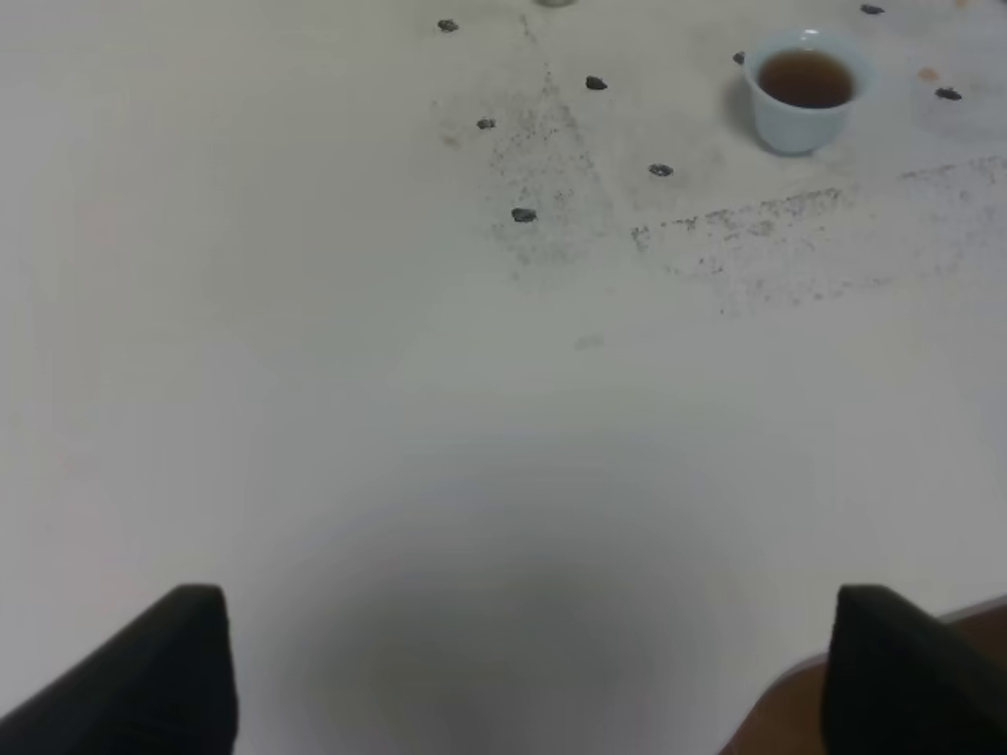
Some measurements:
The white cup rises 0.036 m from the table.
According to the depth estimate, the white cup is 0.433 m from the camera.
